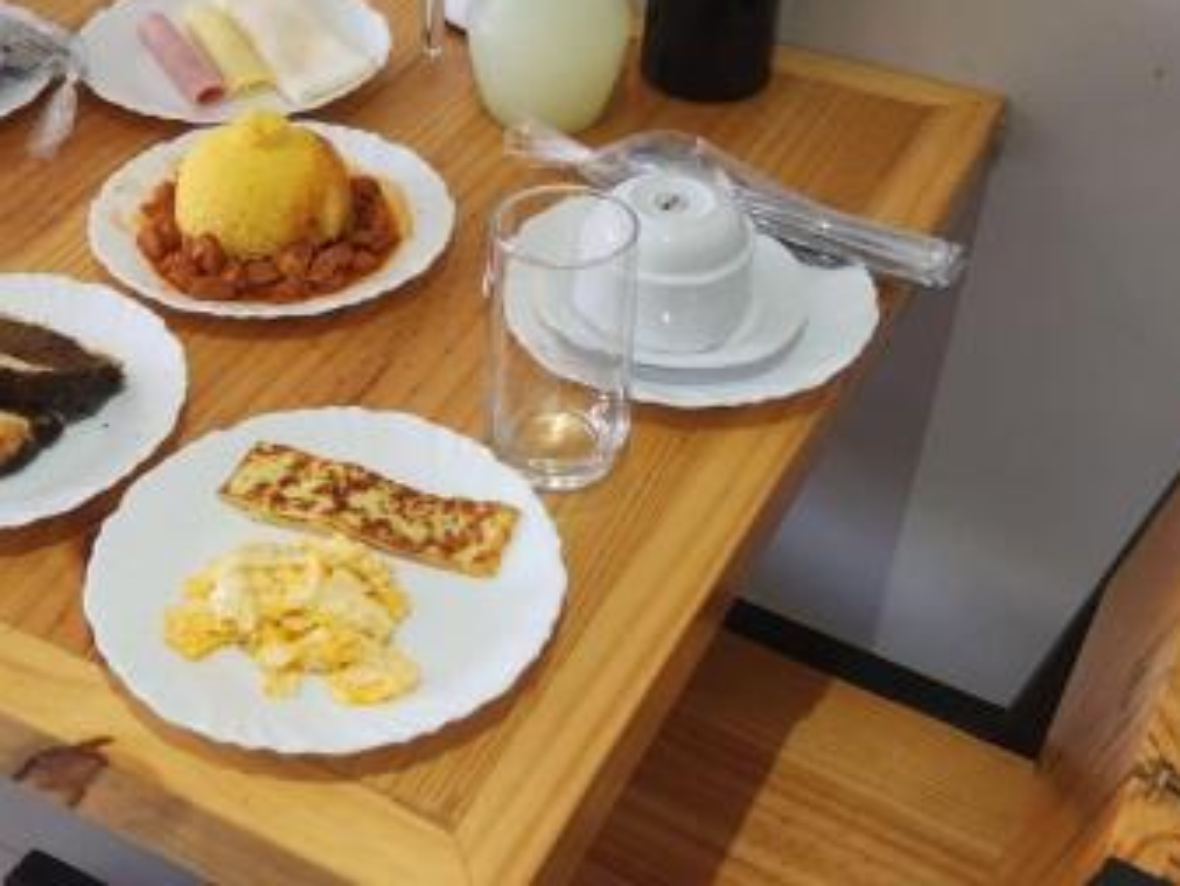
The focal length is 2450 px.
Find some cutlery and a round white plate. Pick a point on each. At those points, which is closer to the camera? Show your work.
Cutlery: at (758, 201), depth ≈ 121.9 cm
Round white plate: at (432, 635), depth ≈ 101.0 cm
Compare the depths: 101.0 < 121.9
Closer: round white plate
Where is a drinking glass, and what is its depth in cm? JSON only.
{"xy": [533, 358], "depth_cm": 113.2}
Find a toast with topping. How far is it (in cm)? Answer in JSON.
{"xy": [372, 509], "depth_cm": 105.5}
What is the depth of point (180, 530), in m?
1.045
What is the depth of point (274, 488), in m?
1.060
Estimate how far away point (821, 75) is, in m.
1.372
